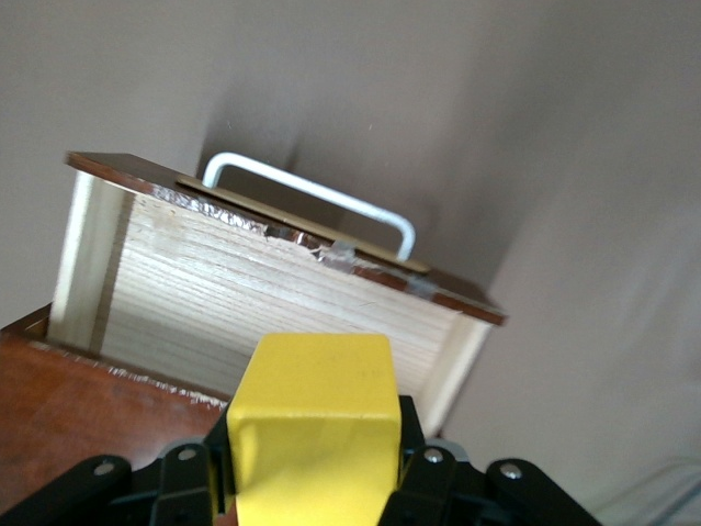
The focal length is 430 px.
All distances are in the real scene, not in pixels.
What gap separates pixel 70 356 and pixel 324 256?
0.196 m

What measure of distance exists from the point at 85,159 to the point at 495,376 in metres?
0.485

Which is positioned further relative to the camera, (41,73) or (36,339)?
(41,73)

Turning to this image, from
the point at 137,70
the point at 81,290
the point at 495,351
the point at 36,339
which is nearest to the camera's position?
the point at 36,339

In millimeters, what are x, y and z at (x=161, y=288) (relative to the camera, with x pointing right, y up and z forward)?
(-168, -23, 378)

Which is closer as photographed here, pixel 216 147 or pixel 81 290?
pixel 81 290

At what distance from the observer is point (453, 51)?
42.9 centimetres

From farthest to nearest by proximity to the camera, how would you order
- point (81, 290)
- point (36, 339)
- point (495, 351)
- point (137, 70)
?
point (495, 351) > point (137, 70) > point (81, 290) > point (36, 339)

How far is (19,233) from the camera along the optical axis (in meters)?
0.497

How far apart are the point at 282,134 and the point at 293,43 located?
0.091m

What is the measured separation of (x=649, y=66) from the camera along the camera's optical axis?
0.427m

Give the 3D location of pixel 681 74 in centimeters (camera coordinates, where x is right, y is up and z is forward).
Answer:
(33.7, 19.2, 42.8)

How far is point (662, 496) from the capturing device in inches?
22.62

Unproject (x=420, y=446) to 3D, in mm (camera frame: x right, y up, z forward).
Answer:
(20, -52, 120)

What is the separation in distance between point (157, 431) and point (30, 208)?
339mm

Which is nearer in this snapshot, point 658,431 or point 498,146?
point 498,146

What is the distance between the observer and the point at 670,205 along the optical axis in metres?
0.465

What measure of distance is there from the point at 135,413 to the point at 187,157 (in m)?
0.275

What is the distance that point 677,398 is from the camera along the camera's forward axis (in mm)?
532

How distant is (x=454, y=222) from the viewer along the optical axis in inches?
18.83

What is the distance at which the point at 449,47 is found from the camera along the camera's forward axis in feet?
1.405

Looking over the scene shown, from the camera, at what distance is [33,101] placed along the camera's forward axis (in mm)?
455

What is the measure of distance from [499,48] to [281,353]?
16.17 inches
